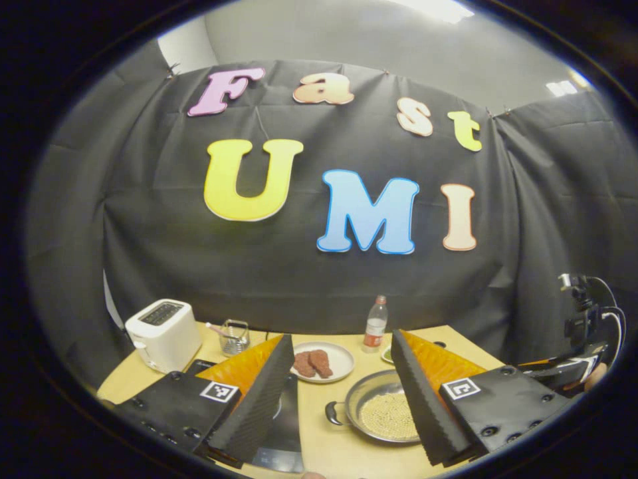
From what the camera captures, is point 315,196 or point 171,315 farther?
point 315,196

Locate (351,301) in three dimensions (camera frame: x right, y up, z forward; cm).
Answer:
(11.6, -25.2, 72.7)

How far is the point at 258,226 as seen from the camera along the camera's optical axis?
672 millimetres

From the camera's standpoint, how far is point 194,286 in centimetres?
68.3

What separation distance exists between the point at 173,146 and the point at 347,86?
2.438 ft

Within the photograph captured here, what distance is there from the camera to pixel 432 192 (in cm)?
69.6

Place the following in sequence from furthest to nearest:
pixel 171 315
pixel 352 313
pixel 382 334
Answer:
pixel 352 313 > pixel 382 334 > pixel 171 315

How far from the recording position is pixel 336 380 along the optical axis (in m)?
0.458

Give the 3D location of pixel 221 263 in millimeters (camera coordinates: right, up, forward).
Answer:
(-340, -92, 680)

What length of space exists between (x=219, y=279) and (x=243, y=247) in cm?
16.6

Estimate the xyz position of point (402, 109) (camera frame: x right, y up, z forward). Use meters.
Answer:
(0.327, 0.611, 0.667)

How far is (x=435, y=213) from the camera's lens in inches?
27.33

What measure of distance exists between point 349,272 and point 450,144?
729 millimetres

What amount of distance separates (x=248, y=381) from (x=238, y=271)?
0.660 metres

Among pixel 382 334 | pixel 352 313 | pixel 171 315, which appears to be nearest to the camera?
pixel 171 315

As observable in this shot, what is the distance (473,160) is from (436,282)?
0.624 metres

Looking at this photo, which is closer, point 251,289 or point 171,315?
point 171,315

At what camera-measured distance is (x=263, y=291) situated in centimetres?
70.6

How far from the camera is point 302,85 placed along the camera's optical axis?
2.077 ft

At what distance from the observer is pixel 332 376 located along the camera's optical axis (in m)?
0.472

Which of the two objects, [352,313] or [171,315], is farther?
[352,313]

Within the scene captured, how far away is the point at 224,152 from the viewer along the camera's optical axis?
24.45 inches

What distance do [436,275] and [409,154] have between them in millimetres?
541
